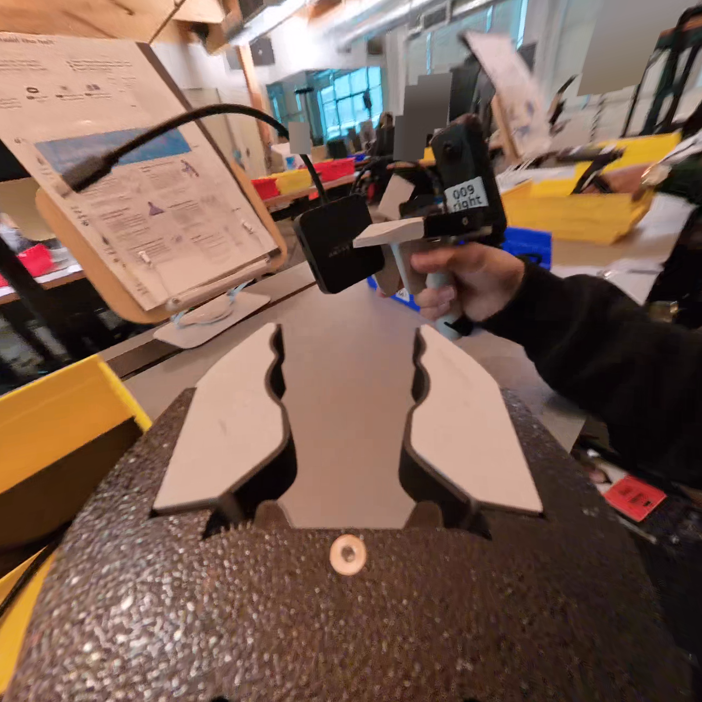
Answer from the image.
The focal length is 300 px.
Prompt: Which of the two, pixel (151, 25) or pixel (129, 440), is further from the camera? Return JSON.
Response: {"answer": "pixel (151, 25)"}

Prompt: farther from camera: pixel (305, 277) or pixel (378, 163)? Return JSON.
Response: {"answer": "pixel (378, 163)"}

Prompt: Identify whichever of pixel (149, 5) and pixel (653, 456) lies farther from the camera. Return JSON.
Response: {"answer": "pixel (149, 5)"}

Prompt: Camera-to-pixel (88, 373) range? Report lengths in meters. Return JSON.
Response: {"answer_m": 0.376}

